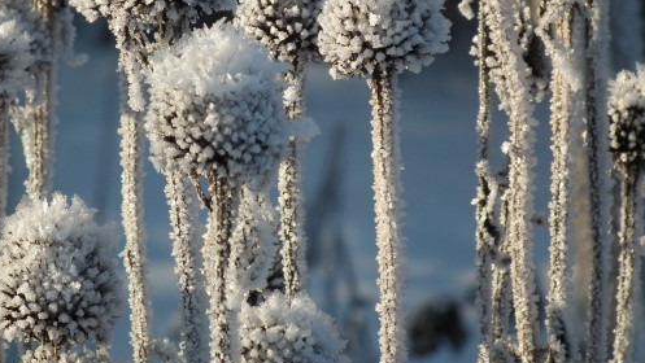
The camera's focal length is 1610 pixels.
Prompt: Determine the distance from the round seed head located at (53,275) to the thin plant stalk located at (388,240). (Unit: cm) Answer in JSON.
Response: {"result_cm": 6.1}

